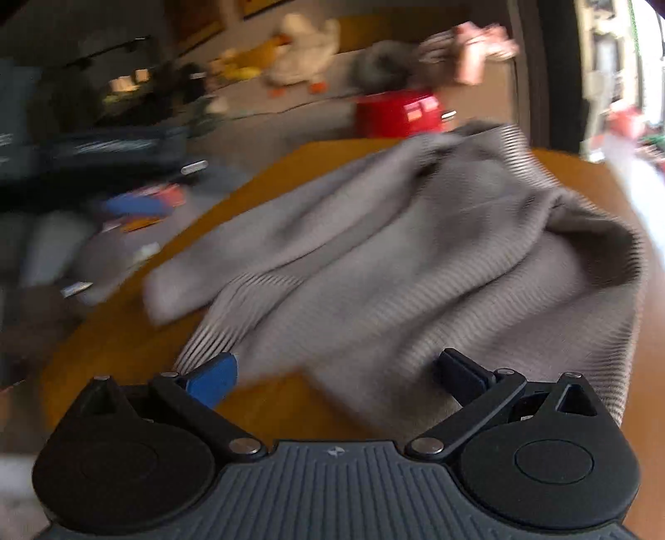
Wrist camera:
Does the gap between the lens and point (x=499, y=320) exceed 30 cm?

no

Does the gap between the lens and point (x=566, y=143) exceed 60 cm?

yes

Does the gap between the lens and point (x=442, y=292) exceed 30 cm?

no

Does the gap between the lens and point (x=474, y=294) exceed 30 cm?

no

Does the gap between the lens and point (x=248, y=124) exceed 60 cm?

yes

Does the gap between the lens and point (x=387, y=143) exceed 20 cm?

yes

